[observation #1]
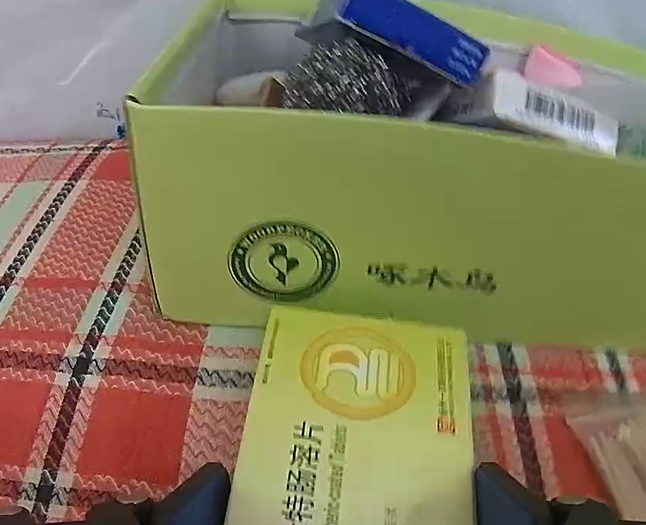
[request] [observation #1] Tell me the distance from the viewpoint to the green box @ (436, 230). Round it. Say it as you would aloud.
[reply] eighteen centimetres
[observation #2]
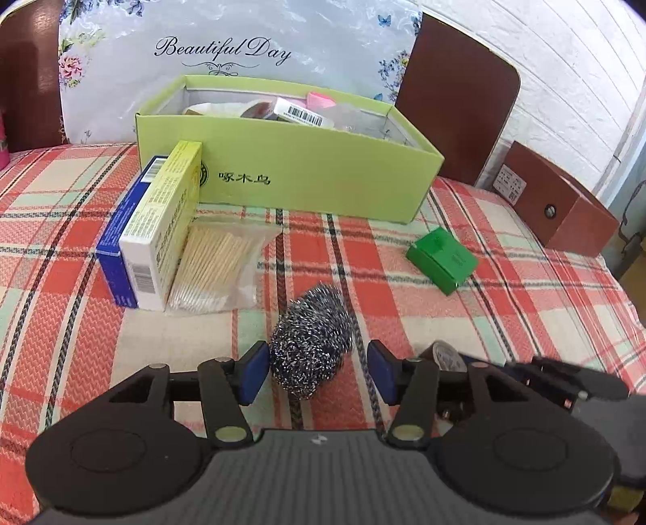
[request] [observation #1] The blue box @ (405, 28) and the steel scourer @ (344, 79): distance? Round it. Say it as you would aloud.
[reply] three centimetres
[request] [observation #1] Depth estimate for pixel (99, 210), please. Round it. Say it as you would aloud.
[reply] twenty-six centimetres
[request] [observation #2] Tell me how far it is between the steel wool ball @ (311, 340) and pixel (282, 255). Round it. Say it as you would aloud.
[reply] eleven centimetres
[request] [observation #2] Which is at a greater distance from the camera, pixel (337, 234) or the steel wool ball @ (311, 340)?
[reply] pixel (337, 234)
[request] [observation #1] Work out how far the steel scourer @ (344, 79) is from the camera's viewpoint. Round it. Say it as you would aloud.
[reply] nineteen centimetres
